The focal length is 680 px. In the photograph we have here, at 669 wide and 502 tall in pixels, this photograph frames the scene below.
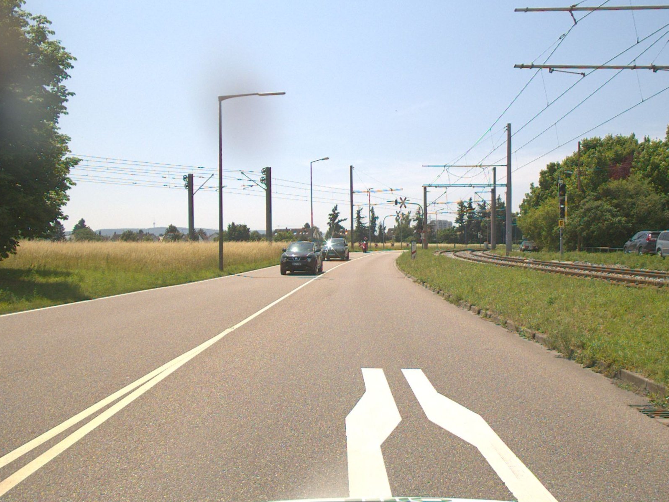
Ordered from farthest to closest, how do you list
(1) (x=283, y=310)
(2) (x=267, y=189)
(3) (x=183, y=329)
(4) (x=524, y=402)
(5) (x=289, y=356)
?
1. (2) (x=267, y=189)
2. (1) (x=283, y=310)
3. (3) (x=183, y=329)
4. (5) (x=289, y=356)
5. (4) (x=524, y=402)

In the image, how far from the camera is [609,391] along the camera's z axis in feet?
24.7

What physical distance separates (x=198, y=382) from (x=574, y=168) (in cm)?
7739

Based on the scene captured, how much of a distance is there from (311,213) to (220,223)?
93.9ft

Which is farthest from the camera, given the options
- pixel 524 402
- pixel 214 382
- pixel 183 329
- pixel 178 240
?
pixel 178 240

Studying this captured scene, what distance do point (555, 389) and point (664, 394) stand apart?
3.70 feet

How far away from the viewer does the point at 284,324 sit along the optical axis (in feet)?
44.1

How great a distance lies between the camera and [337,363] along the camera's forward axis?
29.3 ft

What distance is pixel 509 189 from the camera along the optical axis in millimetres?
58862

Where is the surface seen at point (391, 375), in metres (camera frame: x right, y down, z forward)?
(0.69, 1.43, 8.12)

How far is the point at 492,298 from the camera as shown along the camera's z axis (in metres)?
16.3

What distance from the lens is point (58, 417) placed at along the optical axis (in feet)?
20.5

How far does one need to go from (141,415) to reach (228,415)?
0.78 metres

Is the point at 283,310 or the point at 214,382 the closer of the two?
the point at 214,382

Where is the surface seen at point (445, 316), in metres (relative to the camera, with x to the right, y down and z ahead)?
(2.51, 1.41, 15.13)

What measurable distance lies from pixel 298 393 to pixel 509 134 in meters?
55.3

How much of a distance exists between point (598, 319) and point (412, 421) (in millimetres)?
5831

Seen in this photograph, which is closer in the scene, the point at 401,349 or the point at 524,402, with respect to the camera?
the point at 524,402

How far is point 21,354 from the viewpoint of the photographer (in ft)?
31.9

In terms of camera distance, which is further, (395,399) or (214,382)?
(214,382)

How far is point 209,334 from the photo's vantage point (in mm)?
11995

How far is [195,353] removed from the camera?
9816mm

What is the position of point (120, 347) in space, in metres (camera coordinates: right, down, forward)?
(-3.26, 1.41, 10.43)
